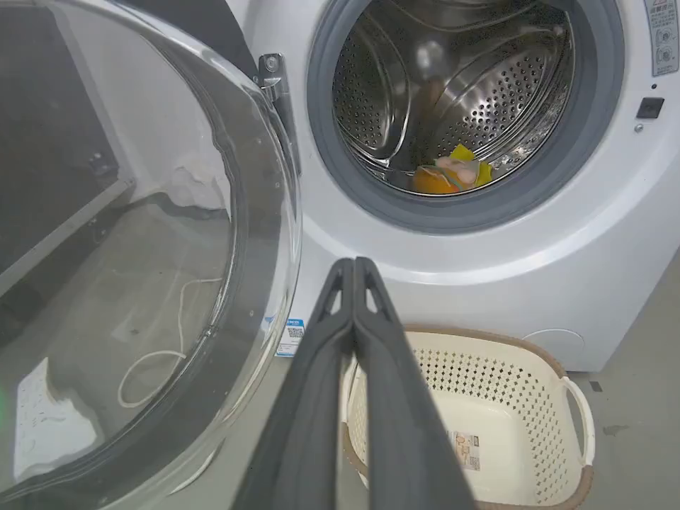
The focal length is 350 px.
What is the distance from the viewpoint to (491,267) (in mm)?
487

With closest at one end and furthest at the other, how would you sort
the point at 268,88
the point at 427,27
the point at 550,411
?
the point at 268,88 → the point at 550,411 → the point at 427,27

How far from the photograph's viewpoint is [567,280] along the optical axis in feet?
1.526

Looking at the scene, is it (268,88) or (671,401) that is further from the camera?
(671,401)

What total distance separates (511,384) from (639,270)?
252 millimetres

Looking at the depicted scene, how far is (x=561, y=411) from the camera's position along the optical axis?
44.1cm

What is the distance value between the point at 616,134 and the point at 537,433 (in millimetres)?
426

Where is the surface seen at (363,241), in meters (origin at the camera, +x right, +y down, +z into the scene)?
(0.033, -0.019, 0.498)

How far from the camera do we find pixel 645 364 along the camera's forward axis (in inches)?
23.90

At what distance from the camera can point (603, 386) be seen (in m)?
0.589

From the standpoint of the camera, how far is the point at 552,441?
453 millimetres

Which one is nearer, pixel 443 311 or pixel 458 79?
pixel 443 311

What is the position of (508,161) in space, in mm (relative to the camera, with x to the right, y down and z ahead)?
(313, -174, 623)

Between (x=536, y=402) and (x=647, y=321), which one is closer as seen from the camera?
(x=536, y=402)

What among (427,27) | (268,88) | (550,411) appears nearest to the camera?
(268,88)

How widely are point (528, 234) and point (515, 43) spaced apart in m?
0.405

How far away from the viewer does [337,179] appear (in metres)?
0.445

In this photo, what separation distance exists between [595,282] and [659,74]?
10.60 inches

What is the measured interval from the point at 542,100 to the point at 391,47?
30.7 cm

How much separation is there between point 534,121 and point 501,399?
0.509m

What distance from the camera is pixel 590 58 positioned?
323 mm

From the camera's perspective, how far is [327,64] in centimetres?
36.5

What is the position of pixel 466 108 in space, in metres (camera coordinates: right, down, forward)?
(0.264, -0.306, 0.701)
